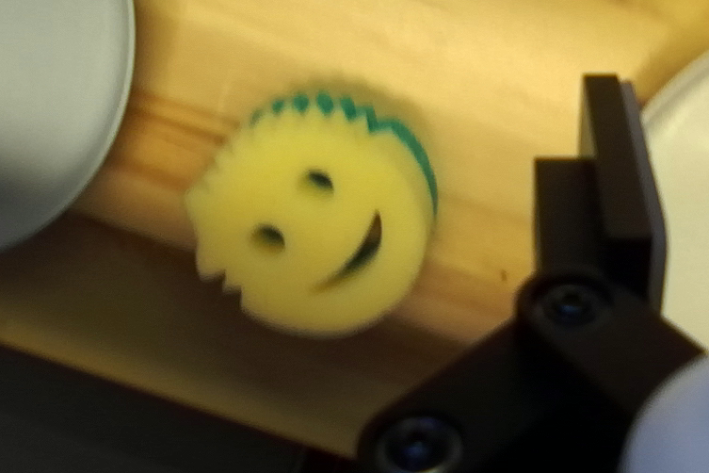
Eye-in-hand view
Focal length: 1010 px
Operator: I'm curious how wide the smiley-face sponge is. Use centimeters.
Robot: roughly 9.9cm
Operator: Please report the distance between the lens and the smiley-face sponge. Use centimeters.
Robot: roughly 42.1cm
